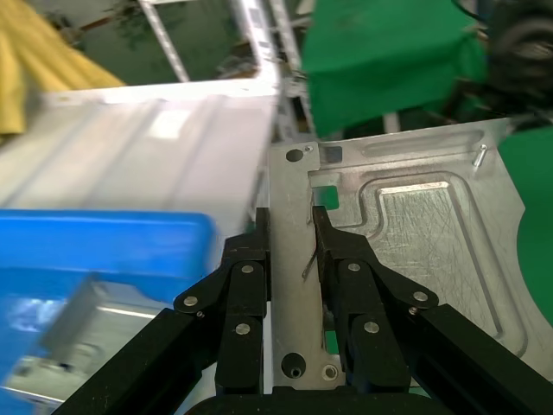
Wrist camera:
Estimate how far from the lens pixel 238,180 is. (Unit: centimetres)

Maybe 46.0 cm.

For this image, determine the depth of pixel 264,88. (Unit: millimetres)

About 597 mm from the camera.

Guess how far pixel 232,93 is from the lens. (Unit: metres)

Roughly 0.613 m.

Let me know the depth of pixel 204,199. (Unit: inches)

Roughly 17.7 in.

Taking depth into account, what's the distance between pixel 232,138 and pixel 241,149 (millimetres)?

Estimated: 33 mm.

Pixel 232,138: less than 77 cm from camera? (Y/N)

Y

